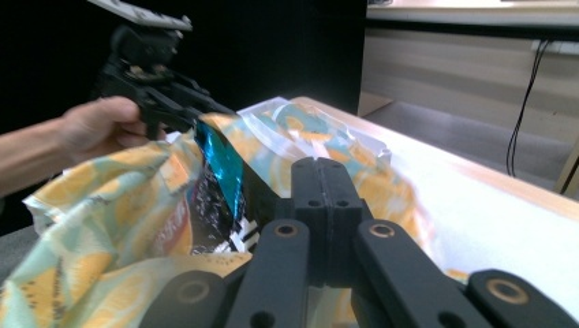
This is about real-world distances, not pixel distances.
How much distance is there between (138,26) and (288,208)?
27.3 centimetres

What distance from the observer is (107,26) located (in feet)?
3.013

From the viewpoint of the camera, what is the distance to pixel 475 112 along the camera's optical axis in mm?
1368

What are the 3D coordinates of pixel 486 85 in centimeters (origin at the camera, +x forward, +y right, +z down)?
(128.9, 86.5, -34.2)

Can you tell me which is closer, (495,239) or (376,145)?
(495,239)

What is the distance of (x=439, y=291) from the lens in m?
0.051

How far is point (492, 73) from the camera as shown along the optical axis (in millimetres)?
1252

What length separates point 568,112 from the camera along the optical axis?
1126 millimetres

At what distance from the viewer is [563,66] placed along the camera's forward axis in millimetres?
1077

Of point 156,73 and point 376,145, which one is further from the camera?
point 376,145

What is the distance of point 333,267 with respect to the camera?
8.3 centimetres

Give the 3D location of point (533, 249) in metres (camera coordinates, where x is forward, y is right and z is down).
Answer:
(0.312, 0.258, 0.091)

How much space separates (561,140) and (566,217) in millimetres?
1146

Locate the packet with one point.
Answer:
[219,170]

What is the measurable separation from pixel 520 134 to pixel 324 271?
156.2cm

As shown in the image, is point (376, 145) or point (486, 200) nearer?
point (486, 200)

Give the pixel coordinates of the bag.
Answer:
(88, 205)

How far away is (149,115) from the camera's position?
256mm

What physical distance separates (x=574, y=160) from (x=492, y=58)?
529 mm
